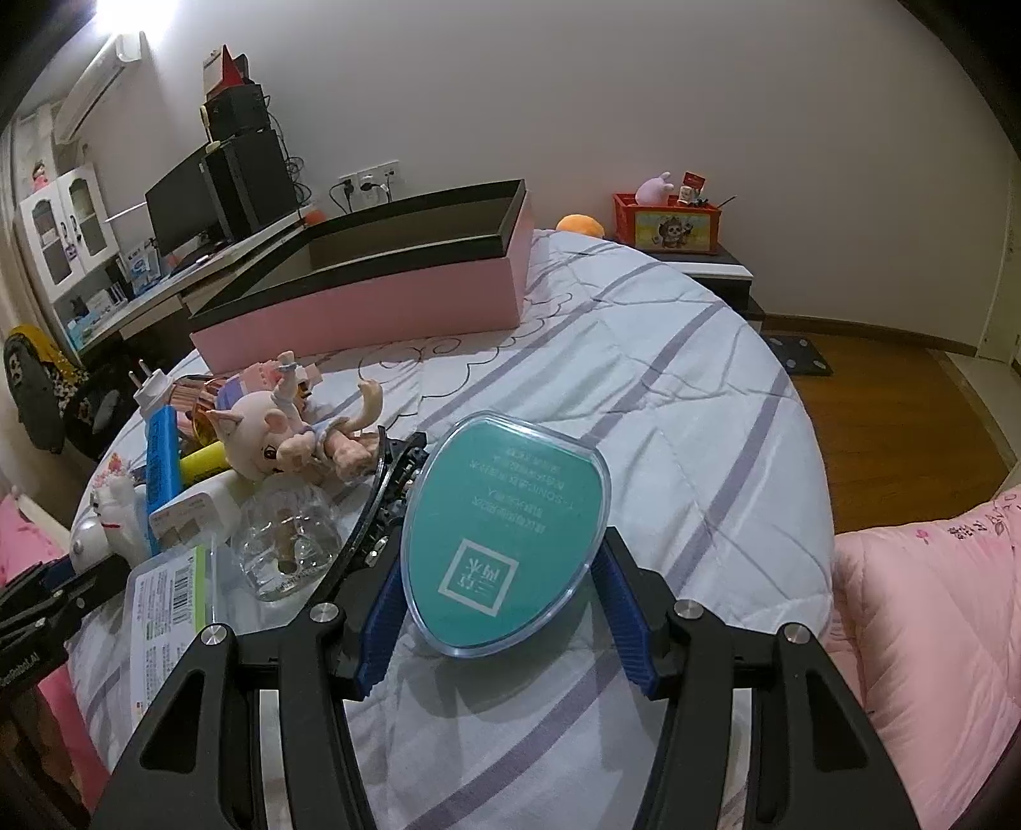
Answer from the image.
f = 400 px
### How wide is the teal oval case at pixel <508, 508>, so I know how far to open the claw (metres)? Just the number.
0.047

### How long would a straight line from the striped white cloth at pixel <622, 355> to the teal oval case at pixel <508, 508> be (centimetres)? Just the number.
12.4

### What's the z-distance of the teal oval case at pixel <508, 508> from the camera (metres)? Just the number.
0.099

